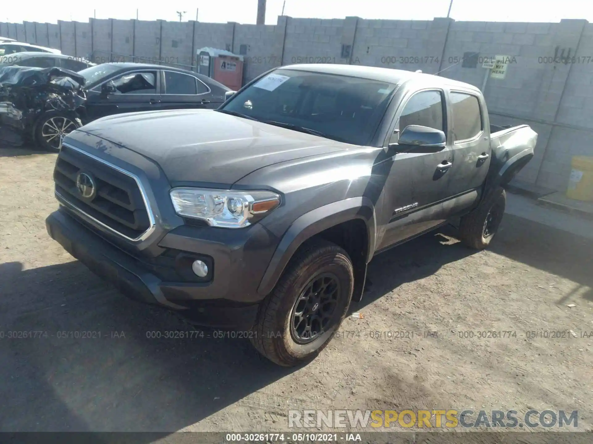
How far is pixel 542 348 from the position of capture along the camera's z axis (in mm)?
3793

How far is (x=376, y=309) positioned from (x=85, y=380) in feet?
7.58

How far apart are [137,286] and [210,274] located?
0.41 meters

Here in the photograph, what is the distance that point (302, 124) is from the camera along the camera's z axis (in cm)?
368

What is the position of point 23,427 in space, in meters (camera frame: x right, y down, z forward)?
(-1.42, 1.07, 2.46)

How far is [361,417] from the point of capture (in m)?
2.84

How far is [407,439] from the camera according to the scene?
2.72m

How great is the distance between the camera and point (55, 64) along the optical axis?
10.5 meters

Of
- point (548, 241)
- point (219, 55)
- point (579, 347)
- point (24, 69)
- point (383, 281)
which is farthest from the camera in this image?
point (219, 55)

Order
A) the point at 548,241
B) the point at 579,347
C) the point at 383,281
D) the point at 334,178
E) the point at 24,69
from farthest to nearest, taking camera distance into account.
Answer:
1. the point at 24,69
2. the point at 548,241
3. the point at 383,281
4. the point at 579,347
5. the point at 334,178

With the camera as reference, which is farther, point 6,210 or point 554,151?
point 554,151

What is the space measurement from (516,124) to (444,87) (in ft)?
19.3

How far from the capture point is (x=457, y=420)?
2.91 metres

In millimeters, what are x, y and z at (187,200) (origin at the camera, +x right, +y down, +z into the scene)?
(-579, -116, 2523)

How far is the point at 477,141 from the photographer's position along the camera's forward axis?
15.4 feet

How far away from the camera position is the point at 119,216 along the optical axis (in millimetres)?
2734

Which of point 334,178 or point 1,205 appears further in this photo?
point 1,205

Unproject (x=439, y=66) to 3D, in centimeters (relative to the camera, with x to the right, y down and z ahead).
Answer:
(319, -346, 1052)

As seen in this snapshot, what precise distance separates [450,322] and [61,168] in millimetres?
3259

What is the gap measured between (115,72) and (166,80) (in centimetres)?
84

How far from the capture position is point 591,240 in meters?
6.61

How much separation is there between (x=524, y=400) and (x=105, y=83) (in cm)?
762

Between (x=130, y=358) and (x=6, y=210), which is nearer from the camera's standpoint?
(x=130, y=358)
